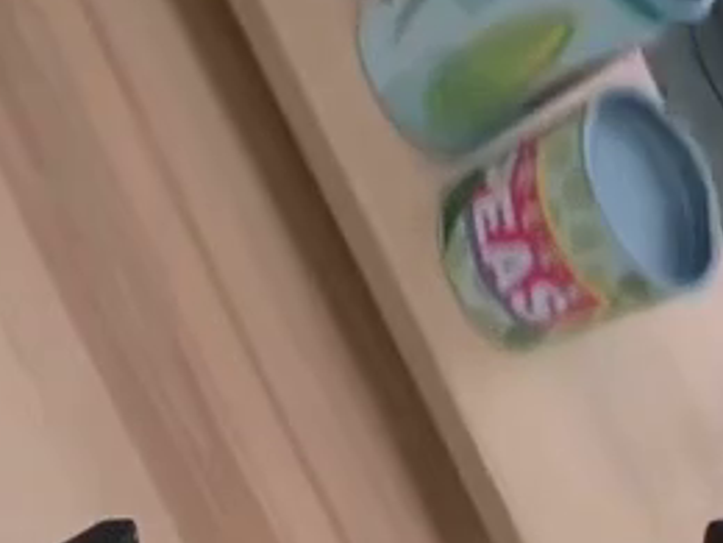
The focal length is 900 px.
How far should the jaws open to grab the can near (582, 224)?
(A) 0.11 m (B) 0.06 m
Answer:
(B)
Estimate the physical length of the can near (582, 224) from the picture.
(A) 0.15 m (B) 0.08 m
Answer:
(B)
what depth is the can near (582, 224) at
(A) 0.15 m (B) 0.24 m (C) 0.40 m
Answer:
(B)
